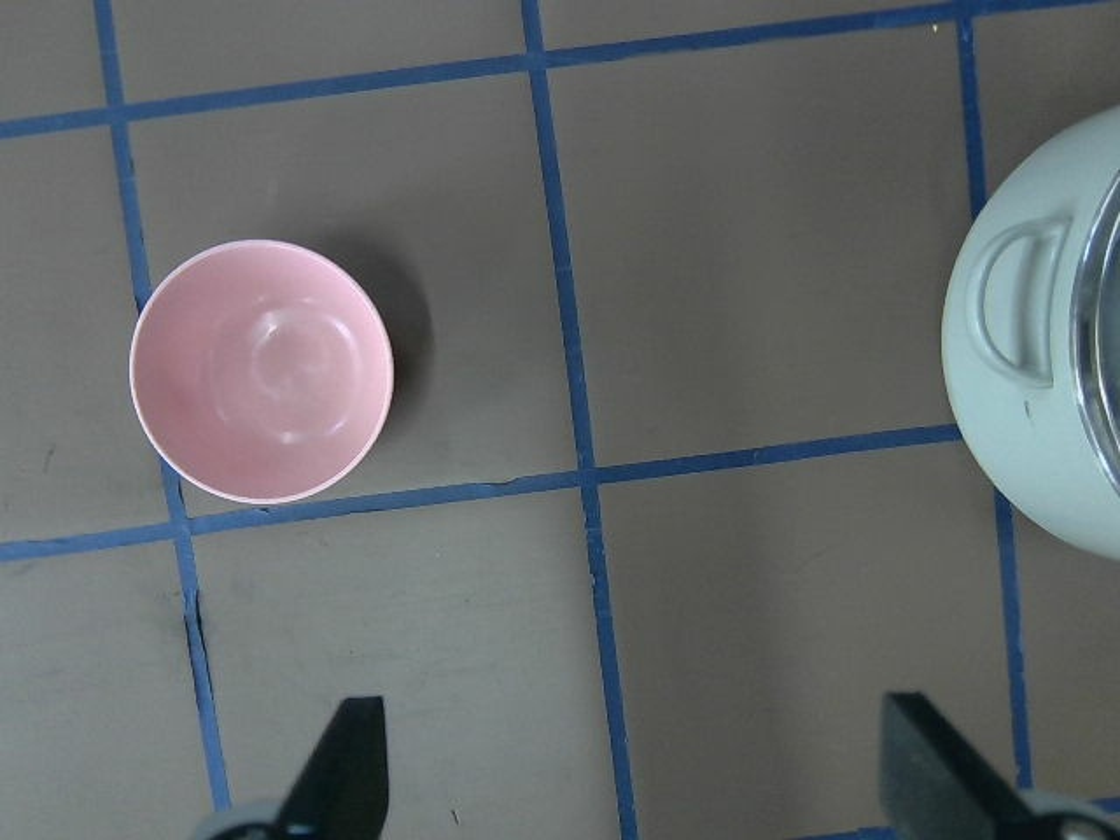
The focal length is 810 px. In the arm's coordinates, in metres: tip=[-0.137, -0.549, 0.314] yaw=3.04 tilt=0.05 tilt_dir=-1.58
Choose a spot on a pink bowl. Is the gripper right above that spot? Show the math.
Pink bowl: pixel (263, 354)
Spot straight below the gripper: (589, 492)
Error right in the image: about -0.184 m
Error up in the image: about 0.083 m
Image right, in the arm's axes = (cos(yaw), sin(yaw)) = (cos(3.04), sin(3.04)) = (-0.995, 0.101)
Image up, in the arm's axes = (-sin(yaw), cos(yaw)) = (-0.101, -0.995)
Move = error right * image right + error up * image up = -0.184 * (-0.995, 0.101) + 0.083 * (-0.101, -0.995) = (0.175, -0.101) m
Goal = tip + move = (-0.137, -0.549) + (0.175, -0.101) = (0.038, -0.650) m
Length of the move = sqrt(0.175^2 + (-0.101)^2) = 0.202 m
Lined up (within 0.02 m)? 0.202 >= 0.02, so no
